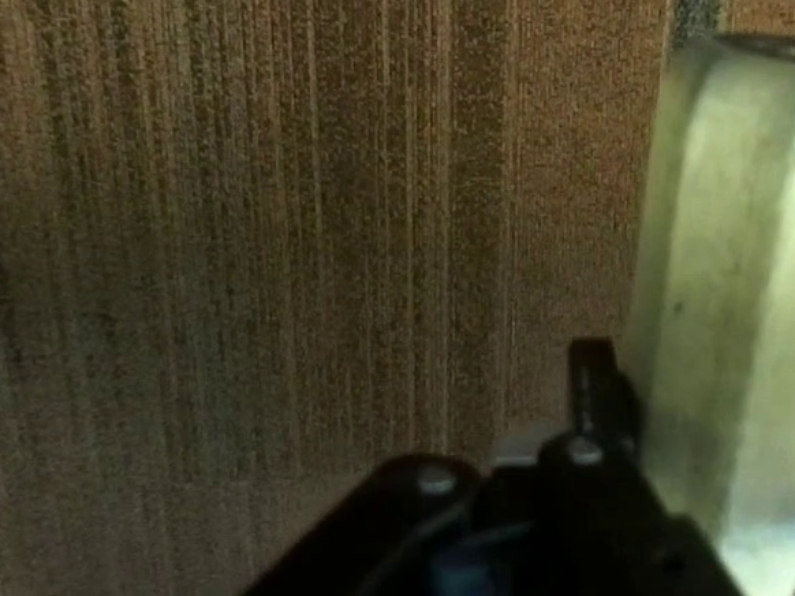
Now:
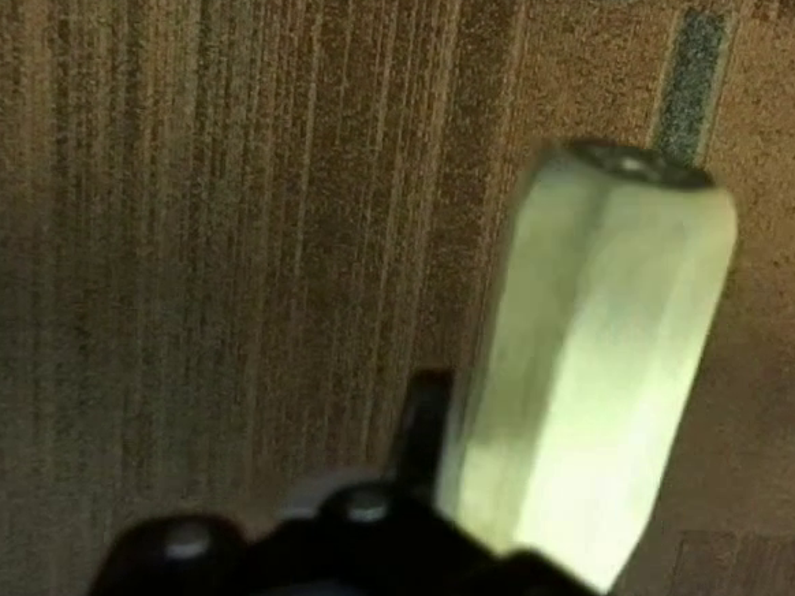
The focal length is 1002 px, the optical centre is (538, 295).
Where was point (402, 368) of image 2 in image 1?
[440, 314]
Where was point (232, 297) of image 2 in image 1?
[257, 261]
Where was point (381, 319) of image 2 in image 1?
[413, 264]
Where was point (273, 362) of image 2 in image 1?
[308, 325]
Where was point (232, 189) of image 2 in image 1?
[241, 147]
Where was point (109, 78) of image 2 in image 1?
[97, 45]
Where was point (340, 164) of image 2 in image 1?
[349, 106]
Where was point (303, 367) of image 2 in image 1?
[340, 325]
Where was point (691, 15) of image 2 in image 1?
out of view
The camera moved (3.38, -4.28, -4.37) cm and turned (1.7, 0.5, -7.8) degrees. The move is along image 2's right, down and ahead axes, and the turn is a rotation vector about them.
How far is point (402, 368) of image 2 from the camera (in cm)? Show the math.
Match in image 1: (440, 314)
Lens distortion: small
Without the rotation = (440, 314) rotated by (-1.7, -0.5, 7.8) degrees = (427, 330)
Shift in y = 330 - 368 = -38 px
Pixels from centre = 330 - 295 = 35 px
Depth = (focal length * move down - pixels from centre * move ahead) / shift = (1002 * (-4.28) - 35 * (-4.37)) / (-38) = (-4288.56 - (-152.95)) / (-38) = -4135.61 / (-38) = 108.8 cm
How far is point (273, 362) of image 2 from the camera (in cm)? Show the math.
Match in image 1: (308, 325)
Lens distortion: small
Without the rotation = (308, 325) rotated by (-1.7, -0.5, 7.8) degrees = (295, 323)
Shift in y = 323 - 362 = -39 px
Pixels from centre = 323 - 295 = 28 px
Depth = (focal length * move down - pixels from centre * move ahead) / shift = (1002 * (-4.28) - 28 * (-4.37)) / (-39) = (-4288.56 - (-122.36)) / (-39) = -4166.2 / (-39) = 106.8 cm
